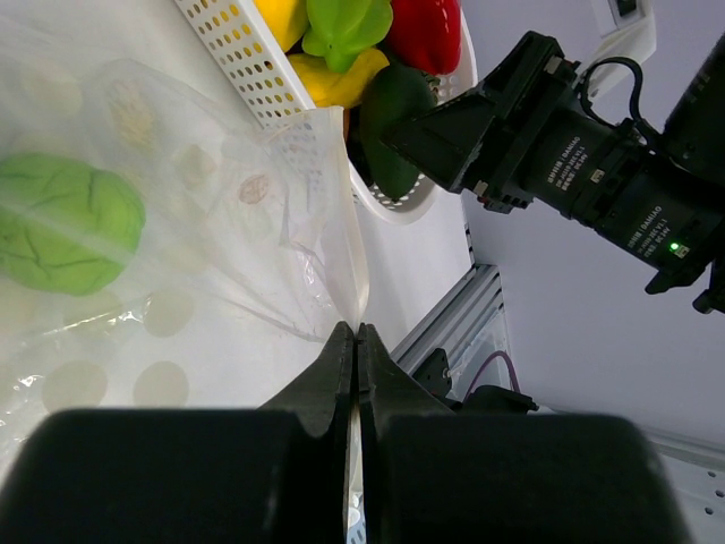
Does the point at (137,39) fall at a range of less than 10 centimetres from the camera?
Nope

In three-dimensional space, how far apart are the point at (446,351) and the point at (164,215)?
About 43.5 centimetres

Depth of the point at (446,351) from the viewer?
About 61.9 centimetres

